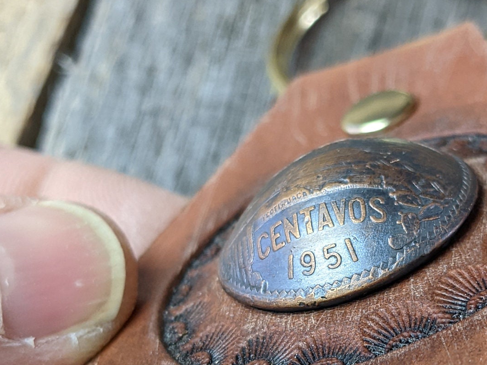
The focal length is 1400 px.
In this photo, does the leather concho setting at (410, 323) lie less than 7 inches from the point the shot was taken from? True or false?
true
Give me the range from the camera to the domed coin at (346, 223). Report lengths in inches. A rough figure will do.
roughly 5 inches
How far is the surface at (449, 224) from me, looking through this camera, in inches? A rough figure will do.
roughly 5 inches
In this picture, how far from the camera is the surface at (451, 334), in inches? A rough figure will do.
roughly 5 inches
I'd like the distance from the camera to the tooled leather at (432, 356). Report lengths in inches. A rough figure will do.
roughly 5 inches
